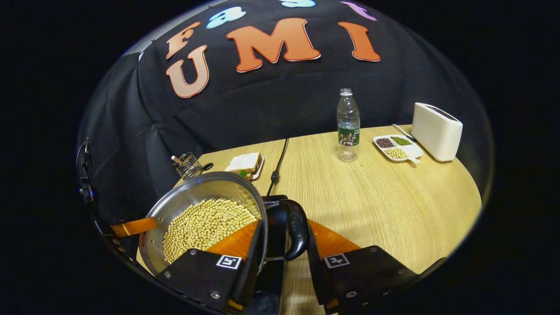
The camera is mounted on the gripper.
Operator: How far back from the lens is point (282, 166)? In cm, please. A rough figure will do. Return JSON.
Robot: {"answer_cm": 42}
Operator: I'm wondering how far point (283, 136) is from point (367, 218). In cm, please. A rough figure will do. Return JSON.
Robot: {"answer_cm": 55}
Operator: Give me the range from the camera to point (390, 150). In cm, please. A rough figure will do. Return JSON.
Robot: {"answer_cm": 33}
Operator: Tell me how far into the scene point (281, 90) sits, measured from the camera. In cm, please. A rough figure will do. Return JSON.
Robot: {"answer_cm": 51}
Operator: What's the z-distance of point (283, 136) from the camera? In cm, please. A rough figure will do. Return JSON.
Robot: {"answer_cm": 67}
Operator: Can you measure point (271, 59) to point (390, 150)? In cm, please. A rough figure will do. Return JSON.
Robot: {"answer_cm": 56}
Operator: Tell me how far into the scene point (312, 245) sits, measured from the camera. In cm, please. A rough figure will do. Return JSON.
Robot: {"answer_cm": 9}
